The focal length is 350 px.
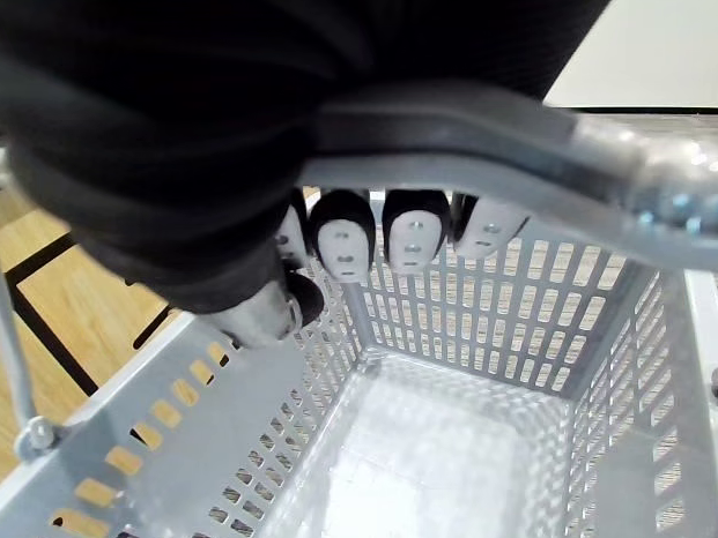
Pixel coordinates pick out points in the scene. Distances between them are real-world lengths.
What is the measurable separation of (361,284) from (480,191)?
0.903 feet

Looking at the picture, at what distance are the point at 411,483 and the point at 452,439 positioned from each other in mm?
53

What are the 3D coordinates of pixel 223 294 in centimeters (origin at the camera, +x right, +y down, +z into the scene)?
(-2.9, 0.6, 7.4)

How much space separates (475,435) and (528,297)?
138 mm

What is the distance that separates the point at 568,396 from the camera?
312mm

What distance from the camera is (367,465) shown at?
1.008 ft

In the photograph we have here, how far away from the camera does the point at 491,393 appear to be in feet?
1.104

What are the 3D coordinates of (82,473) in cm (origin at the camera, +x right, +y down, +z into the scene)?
(-11.7, 8.7, 14.0)

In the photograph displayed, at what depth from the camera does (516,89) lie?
0.195 ft

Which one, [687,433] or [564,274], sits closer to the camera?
[687,433]

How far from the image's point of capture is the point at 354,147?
6.1cm

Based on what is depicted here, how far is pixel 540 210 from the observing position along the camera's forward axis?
0.196ft

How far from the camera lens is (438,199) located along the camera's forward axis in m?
0.089

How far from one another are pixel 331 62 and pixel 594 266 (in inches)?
9.29

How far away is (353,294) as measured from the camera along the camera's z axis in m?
0.341

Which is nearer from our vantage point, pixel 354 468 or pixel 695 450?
pixel 695 450

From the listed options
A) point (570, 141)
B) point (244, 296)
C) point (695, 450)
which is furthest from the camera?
point (695, 450)

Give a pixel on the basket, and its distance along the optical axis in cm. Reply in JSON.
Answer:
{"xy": [474, 331], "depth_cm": 31.4}
